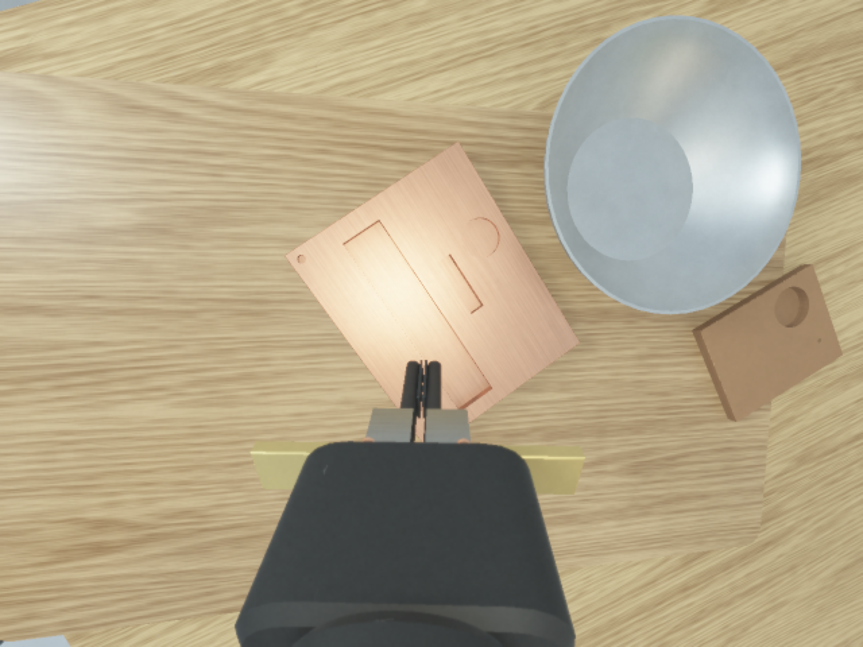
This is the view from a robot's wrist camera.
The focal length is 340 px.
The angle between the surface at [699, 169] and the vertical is 51 deg.
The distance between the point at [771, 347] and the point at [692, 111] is 9 in.
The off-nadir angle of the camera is 10 deg.
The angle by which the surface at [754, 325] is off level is 0 deg.
